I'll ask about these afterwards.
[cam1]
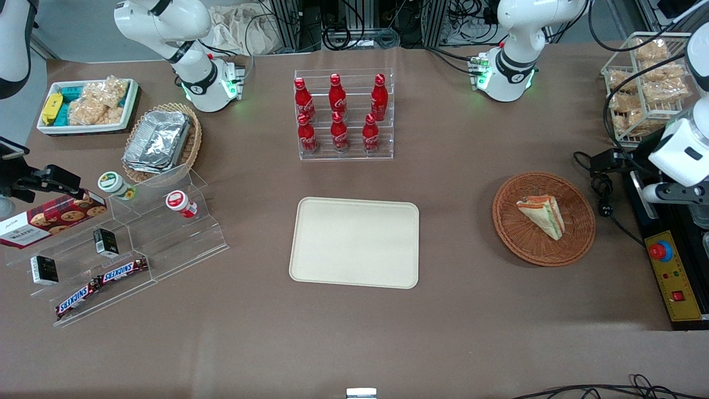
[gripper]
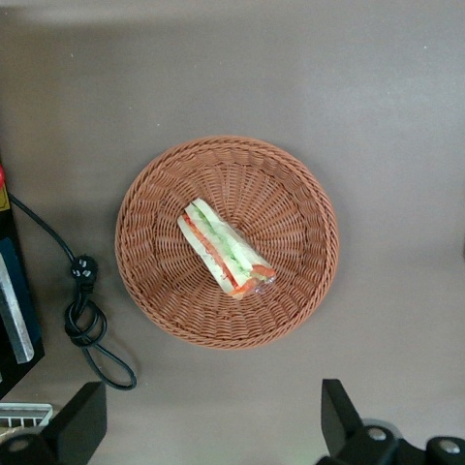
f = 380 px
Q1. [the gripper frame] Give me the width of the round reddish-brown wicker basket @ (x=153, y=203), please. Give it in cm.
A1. 29.4 cm.

